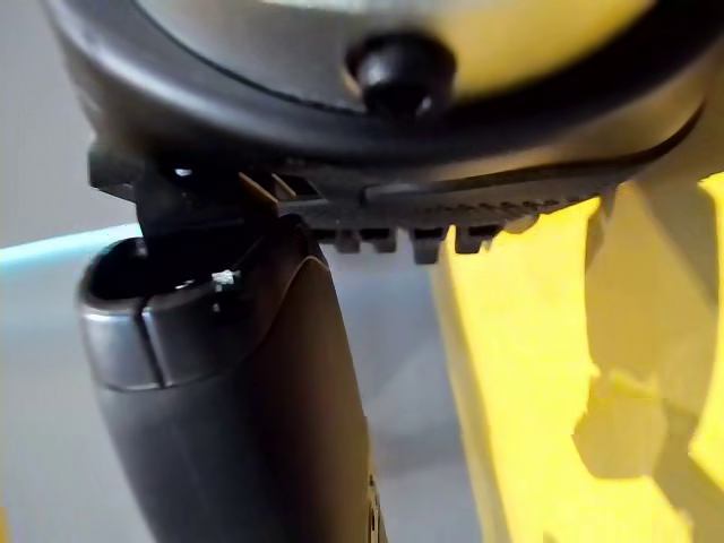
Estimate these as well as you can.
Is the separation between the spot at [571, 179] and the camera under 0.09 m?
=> yes
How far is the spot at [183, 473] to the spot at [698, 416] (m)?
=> 0.096
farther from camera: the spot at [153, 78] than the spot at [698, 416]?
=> no
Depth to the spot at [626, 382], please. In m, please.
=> 0.082
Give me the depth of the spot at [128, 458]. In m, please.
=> 0.048
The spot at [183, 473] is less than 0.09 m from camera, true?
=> yes
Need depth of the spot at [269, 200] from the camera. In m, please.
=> 0.060
